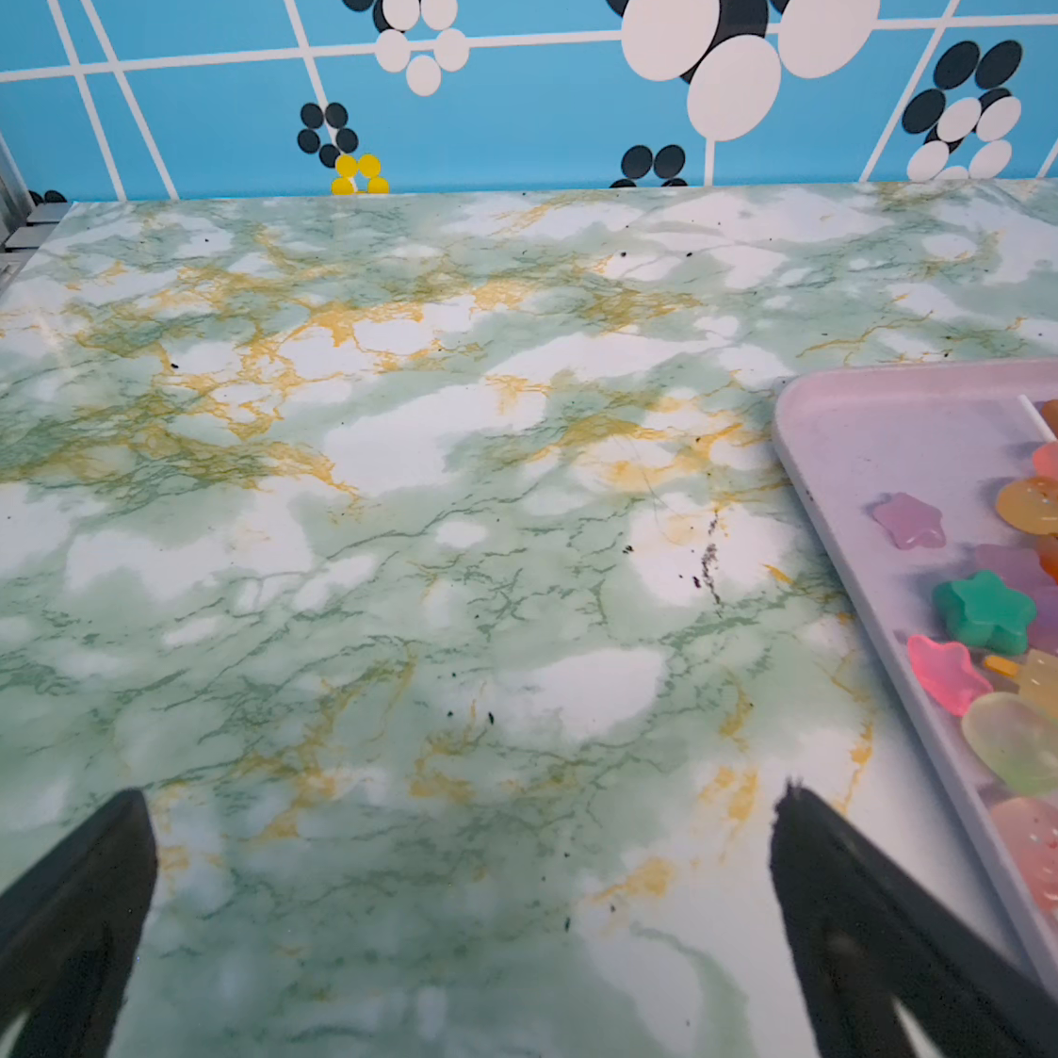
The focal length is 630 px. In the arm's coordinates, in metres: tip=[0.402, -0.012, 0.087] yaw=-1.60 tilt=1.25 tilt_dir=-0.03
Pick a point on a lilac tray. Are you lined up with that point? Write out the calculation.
Lilac tray: at (923, 430)
Going straight down, the gripper lands at: (454, 937)
Error right in the image ~ 0.186 m
Error up in the image ~ 0.153 m
Image right, in the arm's axes = (cos(yaw), sin(yaw)) = (cos(-1.60), sin(-1.60)) = (-0.029, -1.000)
Image up, in the arm's axes = (-sin(yaw), cos(yaw)) = (1.000, -0.029)
Move = error right * image right + error up * image up = 0.186 * (-0.029, -1.000) + 0.153 * (1.000, -0.029) = (0.148, -0.190) m
Goal = tip + move = (0.402, -0.012) + (0.148, -0.190) = (0.550, -0.202) m
Distance to move = sqrt(0.148**2 + (-0.190)**2) = 0.241 m
Lined up (within 0.02 m)? 0.241 >= 0.02, so no
